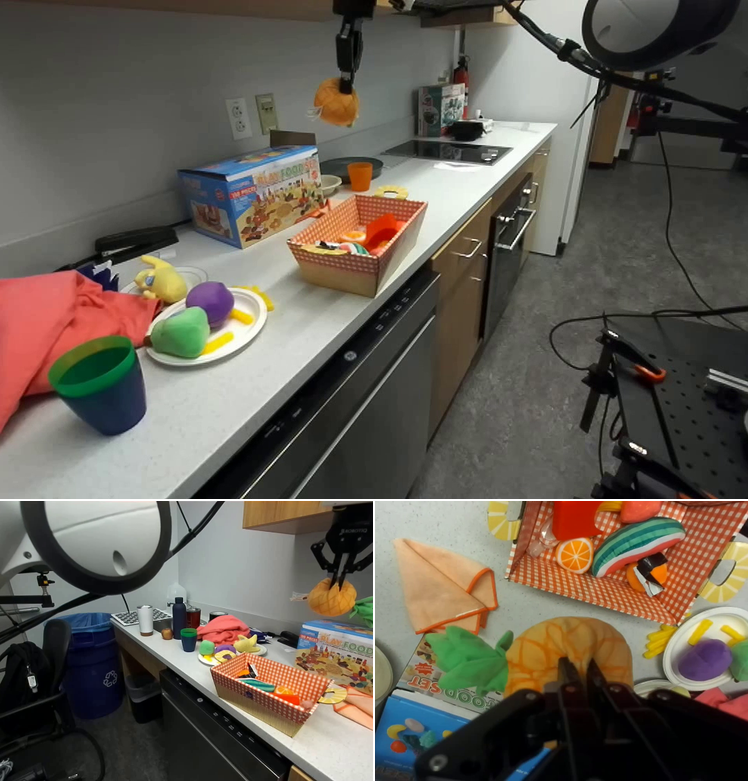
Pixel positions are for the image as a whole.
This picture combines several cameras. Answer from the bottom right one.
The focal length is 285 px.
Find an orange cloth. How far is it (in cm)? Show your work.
Position in the image: (439, 586)
Opposite edges: (401, 586), (495, 586)
Apparent size = 495 - 401 = 94 px
True size ≈ 14.5 cm
Distance from the camera = focal length · true size / apparent size = 285 · 14.5 / 94 = 44.0 cm
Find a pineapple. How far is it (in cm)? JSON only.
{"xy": [536, 652], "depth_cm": 17.2}
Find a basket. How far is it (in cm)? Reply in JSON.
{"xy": [590, 599], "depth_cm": 38.6}
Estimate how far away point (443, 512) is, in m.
0.415
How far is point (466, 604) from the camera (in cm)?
45.6
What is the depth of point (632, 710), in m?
0.104
